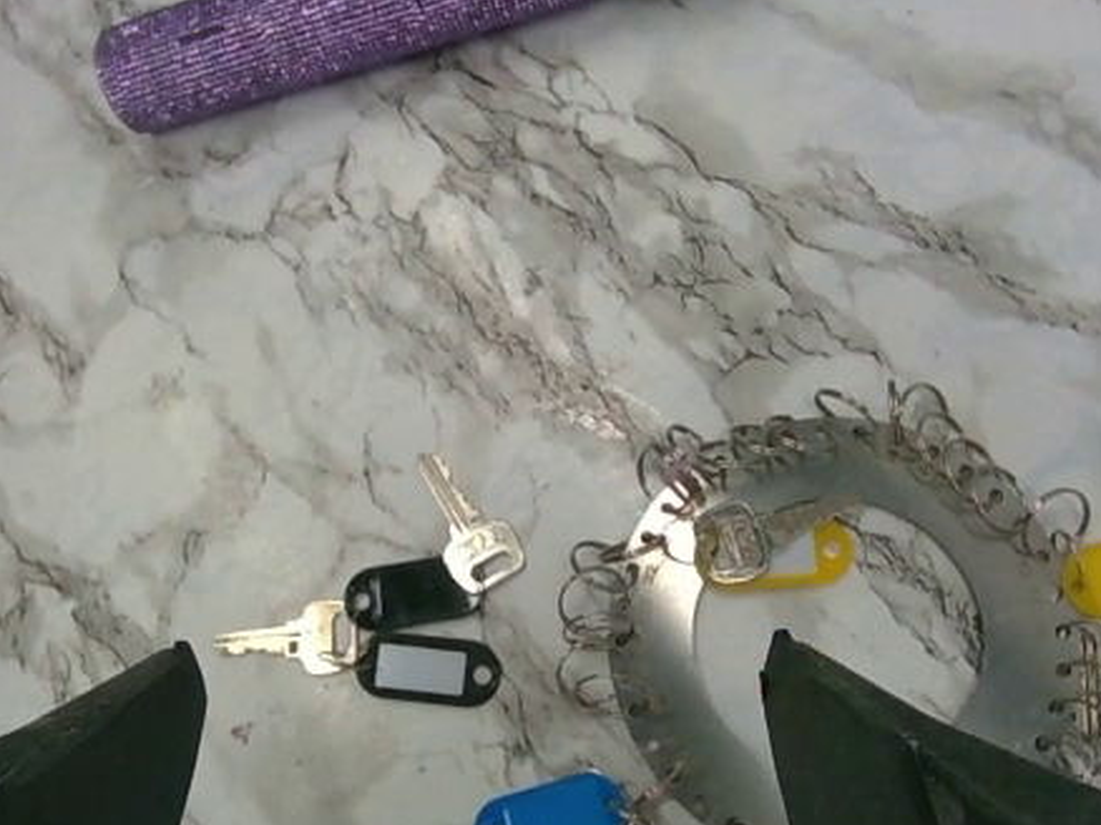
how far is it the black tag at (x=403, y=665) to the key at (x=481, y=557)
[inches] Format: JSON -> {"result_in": 1.7}
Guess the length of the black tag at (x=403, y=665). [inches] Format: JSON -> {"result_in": 1.9}
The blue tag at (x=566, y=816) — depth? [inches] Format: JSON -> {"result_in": 12.1}
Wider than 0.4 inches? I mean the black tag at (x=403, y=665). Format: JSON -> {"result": true}
